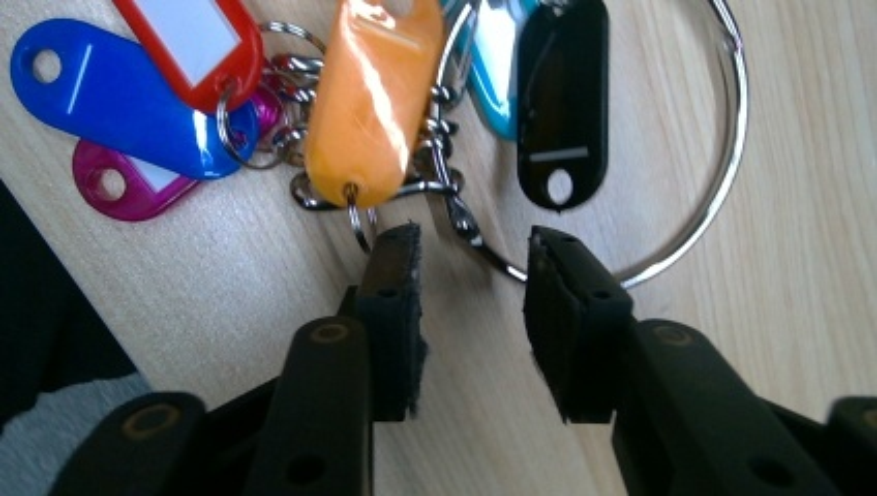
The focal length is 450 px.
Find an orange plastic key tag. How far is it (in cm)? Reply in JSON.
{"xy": [385, 46], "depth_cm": 9.0}
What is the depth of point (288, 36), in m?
0.098
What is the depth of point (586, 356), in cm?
7.5
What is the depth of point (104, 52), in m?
0.089
